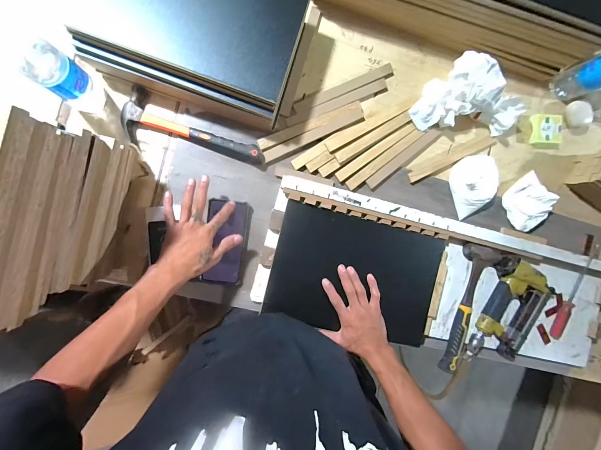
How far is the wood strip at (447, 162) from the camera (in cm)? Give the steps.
Endpoints: (408, 178), (492, 137)
True span ≈ 20.2 cm
Span in pixels = √((492 − 408)² + (178 − 137)²) = 93 px
Focal length ≈ 270 px
Depth = focal length × true span ÷ span in pixels = 270 × 20.2 ÷ 93 = 58.6 cm
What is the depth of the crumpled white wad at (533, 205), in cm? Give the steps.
Endpoints: (545, 187), (509, 222)
True span ≈ 11.4 cm
Span in pixels = √((545 − 509)² + (222 − 187)²) = 50 px
Depth = focal length × true span ÷ span in pixels = 270 × 11.4 ÷ 50 = 61.6 cm
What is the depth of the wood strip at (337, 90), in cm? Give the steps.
Endpoints: (294, 107), (392, 68)
True span ≈ 21.9 cm
Span in pixels = √((392 − 294)² + (107 − 68)²) = 105 px
Depth = focal length × true span ÷ span in pixels = 270 × 21.9 ÷ 105 = 56.3 cm
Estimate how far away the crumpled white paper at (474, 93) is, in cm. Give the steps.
Endpoints: (408, 110), (525, 110)
True span ≈ 24.2 cm
Span in pixels = 525 − 408 = 117 px
Depth = focal length × true span ÷ span in pixels = 270 × 24.2 ÷ 117 = 55.8 cm
